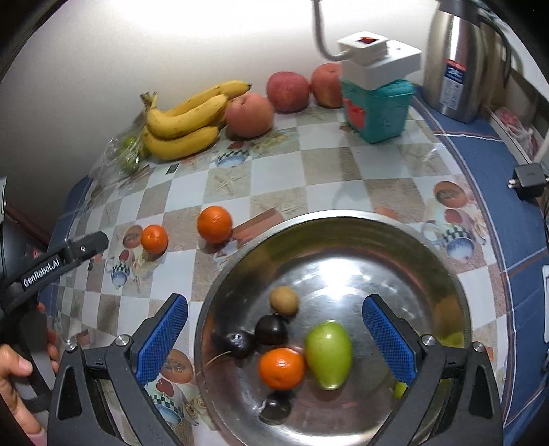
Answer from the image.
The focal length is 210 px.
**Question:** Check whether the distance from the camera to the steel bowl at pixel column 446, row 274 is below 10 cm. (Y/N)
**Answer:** N

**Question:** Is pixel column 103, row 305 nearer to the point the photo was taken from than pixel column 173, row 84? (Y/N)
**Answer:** Y

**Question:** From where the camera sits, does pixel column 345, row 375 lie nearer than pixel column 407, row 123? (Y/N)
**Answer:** Y

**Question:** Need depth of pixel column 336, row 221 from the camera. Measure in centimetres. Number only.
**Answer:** 17.7

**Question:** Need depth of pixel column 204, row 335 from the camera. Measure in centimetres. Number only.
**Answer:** 16.1

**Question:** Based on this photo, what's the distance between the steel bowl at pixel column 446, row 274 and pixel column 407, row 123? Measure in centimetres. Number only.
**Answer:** 25.1

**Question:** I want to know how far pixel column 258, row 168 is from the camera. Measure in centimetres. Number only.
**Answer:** 26.5

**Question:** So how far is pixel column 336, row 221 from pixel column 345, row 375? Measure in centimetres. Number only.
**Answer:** 12.7

